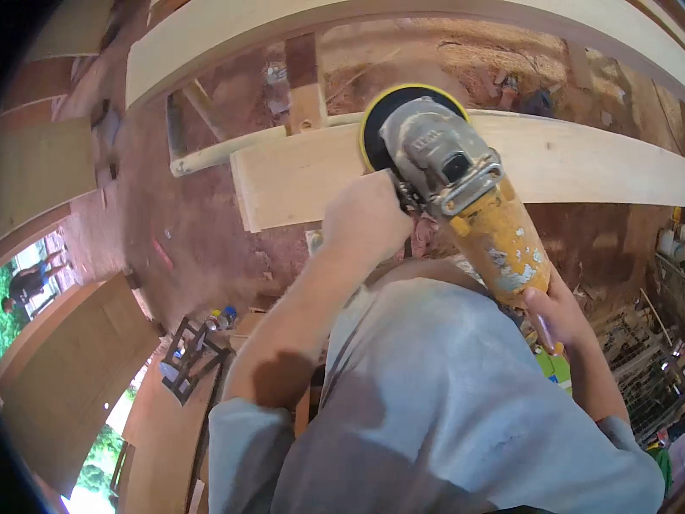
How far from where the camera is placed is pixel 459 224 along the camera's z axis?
0.26 meters

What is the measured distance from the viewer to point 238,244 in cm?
145.3

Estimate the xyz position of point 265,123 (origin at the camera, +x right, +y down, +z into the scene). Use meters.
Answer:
(-0.375, -0.620, 1.081)

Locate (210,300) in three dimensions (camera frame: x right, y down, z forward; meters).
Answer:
(-0.939, 0.302, 1.672)

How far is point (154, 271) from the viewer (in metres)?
1.61

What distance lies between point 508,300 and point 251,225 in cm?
43.9

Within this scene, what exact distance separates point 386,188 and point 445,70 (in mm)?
1059

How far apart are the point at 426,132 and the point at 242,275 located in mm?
1475

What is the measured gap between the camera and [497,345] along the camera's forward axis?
0.836 feet

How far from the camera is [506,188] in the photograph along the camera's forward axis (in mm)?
240

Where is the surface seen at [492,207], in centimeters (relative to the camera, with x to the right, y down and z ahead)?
(15.8, -5.4, 24.4)

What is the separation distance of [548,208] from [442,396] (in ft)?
4.83

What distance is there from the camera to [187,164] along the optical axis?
513 mm

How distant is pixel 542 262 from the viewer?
0.875 feet

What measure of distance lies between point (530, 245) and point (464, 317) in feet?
0.40

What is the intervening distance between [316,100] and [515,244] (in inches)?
14.72

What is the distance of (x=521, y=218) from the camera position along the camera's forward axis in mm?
252

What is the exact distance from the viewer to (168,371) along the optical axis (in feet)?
4.14
